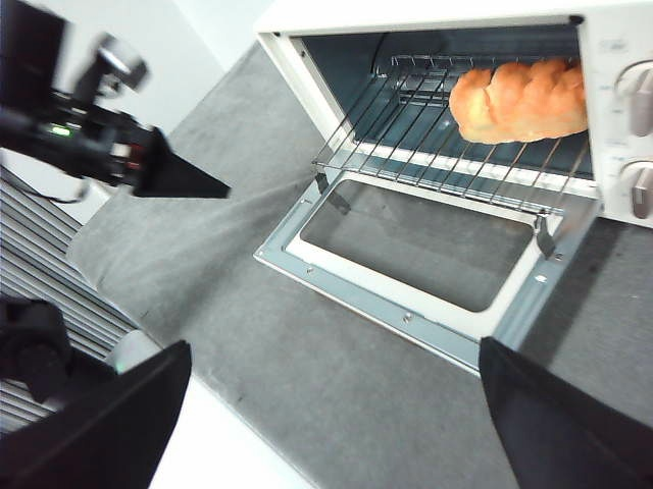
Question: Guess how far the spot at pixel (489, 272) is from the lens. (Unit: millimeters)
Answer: 409mm.

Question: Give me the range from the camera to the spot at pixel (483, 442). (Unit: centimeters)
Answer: 33cm.

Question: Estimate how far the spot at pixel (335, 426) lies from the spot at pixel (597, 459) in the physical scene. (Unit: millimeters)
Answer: 338mm.

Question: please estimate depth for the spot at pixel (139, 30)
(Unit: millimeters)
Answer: 1277mm.

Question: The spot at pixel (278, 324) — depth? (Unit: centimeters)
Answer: 48cm.

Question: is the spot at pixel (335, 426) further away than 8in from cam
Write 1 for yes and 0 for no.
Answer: 1

